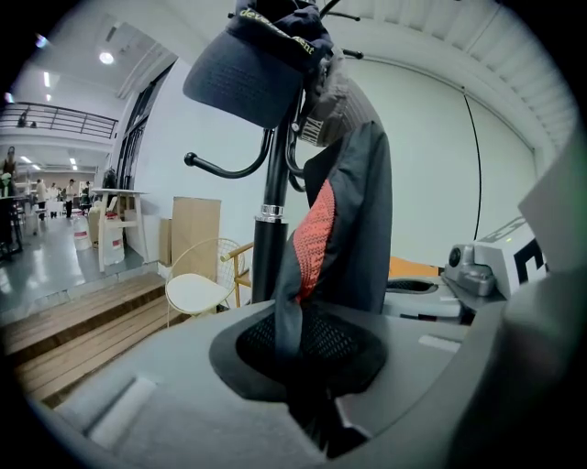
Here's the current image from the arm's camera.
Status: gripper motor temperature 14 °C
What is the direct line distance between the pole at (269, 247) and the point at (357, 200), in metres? 0.136
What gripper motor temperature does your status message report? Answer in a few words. 14 °C
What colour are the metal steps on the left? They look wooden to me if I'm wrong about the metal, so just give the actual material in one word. Wood
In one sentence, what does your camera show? A black stand with hooks holds caps and a dark fabric item with an orange-red mesh patch, in a bright indoor space with chairs and wooden steps behind it.
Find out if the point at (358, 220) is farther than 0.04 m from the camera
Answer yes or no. Yes
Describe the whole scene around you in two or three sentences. A dark stand with curved hooks is in front of me, with caps and a dark fabric item hanging from it. Behind it are pale walls, a round white-seated chair and some wooden steps. On the left, a large bright room with a shiny floor stretches away, with people in the distance.
